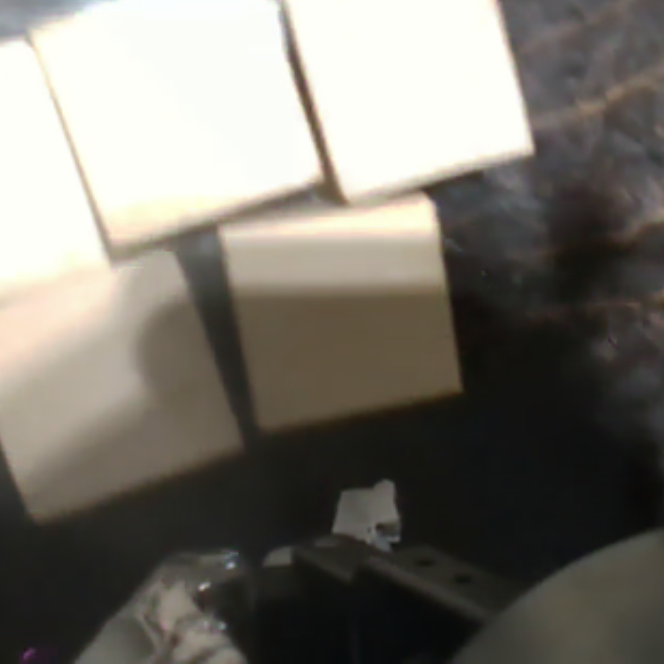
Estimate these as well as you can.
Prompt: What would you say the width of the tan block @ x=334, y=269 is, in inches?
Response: 1.9

